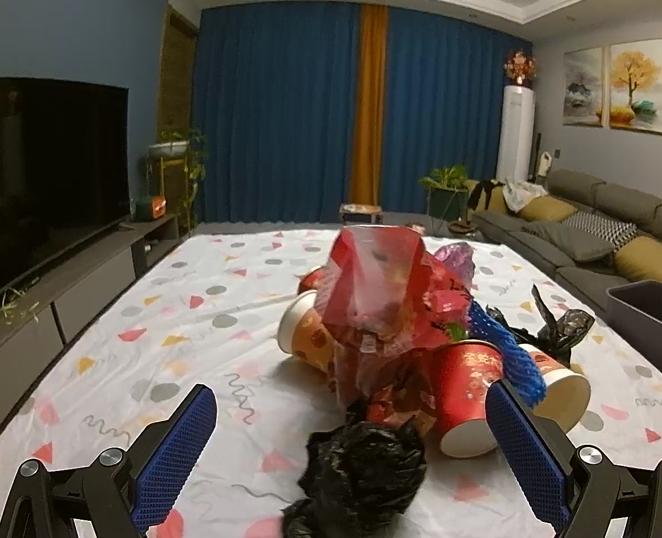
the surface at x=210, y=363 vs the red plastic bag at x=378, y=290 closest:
the red plastic bag at x=378, y=290
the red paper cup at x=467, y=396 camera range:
22.0 cm
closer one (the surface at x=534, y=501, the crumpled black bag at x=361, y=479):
the surface at x=534, y=501
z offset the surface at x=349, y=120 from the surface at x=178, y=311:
273.5 cm
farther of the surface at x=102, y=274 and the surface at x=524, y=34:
the surface at x=524, y=34
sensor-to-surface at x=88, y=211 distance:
145.8 cm
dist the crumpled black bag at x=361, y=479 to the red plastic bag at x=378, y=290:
12.5 cm
